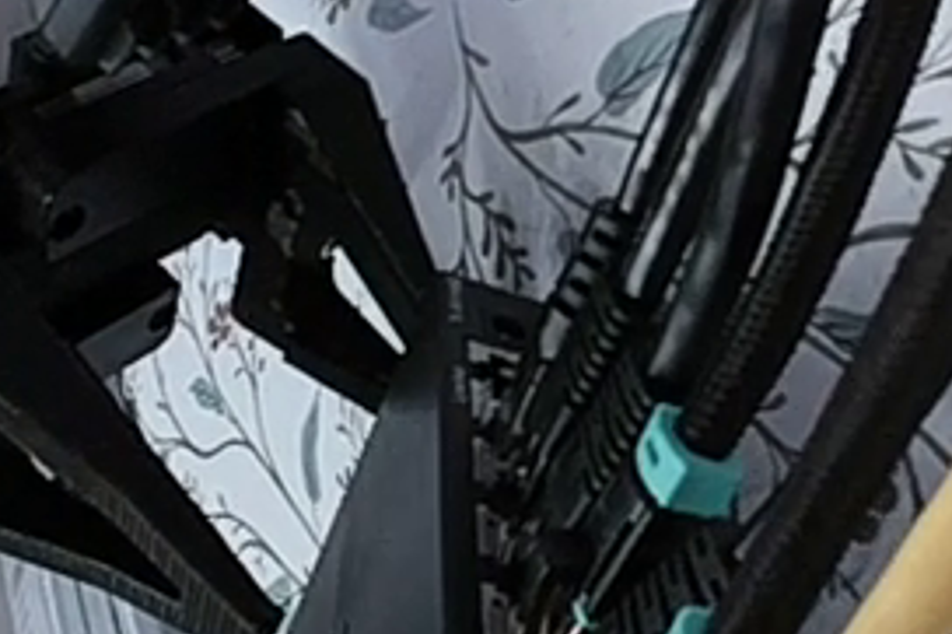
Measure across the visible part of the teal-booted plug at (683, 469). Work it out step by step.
Real span ≈ 1.1 cm
Endpoints: (640, 436), (734, 509)
Apparent span = sqrt((734 - 640)^2 + (509 - 436)^2) = 119 px
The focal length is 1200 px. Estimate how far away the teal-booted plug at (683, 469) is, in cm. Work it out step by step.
Depth = focal length * real span / apparent span = 1200 * 1.1 / 119 = 11.1 cm
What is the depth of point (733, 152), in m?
0.10
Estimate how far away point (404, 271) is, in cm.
22.0
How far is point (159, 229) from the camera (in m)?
0.23
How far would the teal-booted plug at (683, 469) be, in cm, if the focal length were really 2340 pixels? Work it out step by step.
Depth = focal length * real span / apparent span = 2340 * 1.1 / 119 = 21.6 cm
